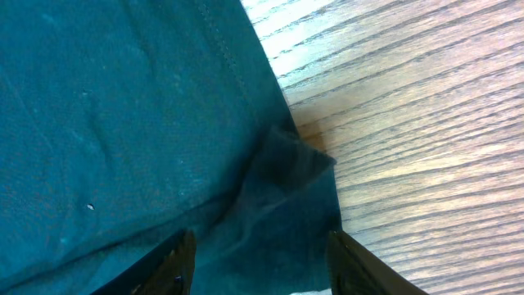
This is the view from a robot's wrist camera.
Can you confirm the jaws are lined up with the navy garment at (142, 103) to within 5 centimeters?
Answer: No
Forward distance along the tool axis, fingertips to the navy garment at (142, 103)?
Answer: 7.7 centimeters
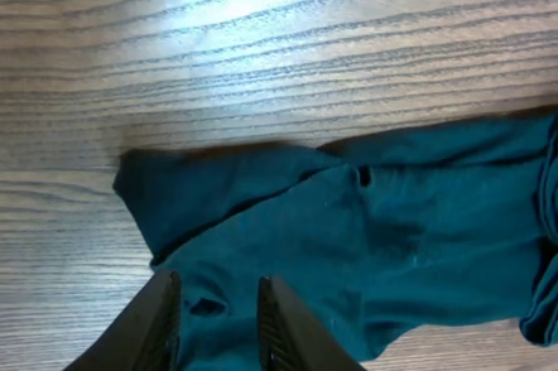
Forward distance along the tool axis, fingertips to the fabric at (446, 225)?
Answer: 13.8 centimeters
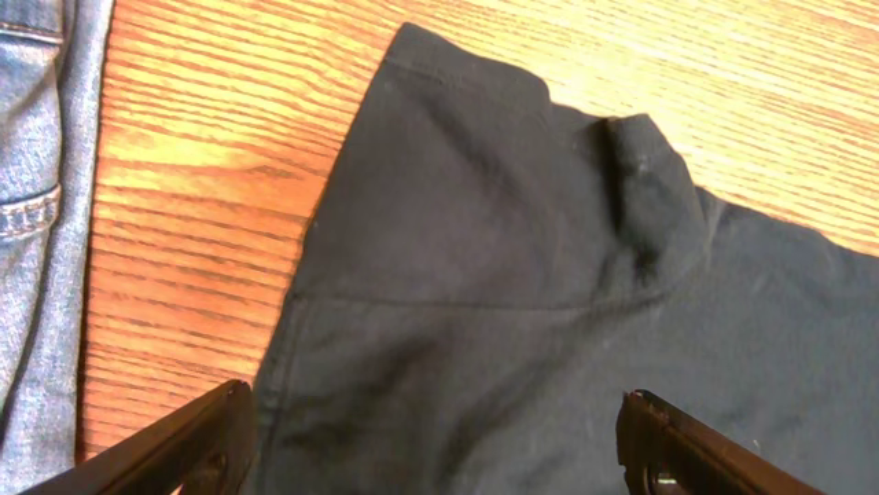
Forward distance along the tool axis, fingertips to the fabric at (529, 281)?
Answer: 9.1 centimeters
